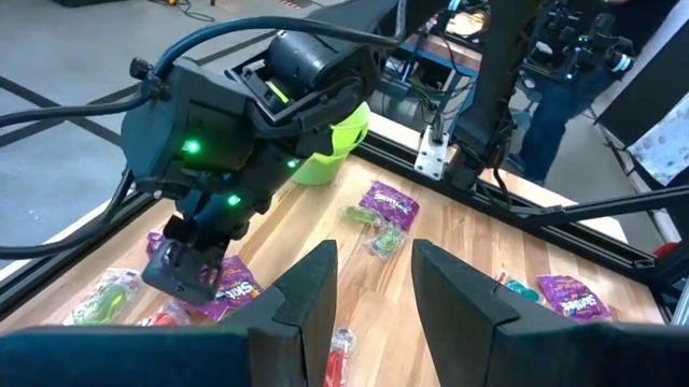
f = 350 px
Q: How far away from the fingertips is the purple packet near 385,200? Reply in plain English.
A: The gap between the jaw tips and the purple packet near 385,200 is about 44.2 cm.
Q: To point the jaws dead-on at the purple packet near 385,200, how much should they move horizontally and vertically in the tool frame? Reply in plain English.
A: The sideways and vertical offset from the gripper's axis to the purple packet near 385,200 is 5.0 cm to the right and 13.8 cm down.
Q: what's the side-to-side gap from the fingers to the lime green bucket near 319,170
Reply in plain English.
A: The lateral move that lines the hand up with the lime green bucket is 5.2 cm to the left.
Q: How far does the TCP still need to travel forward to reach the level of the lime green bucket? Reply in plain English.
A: The fingertips would draw even with the lime green bucket after a forward move of 39.9 cm.
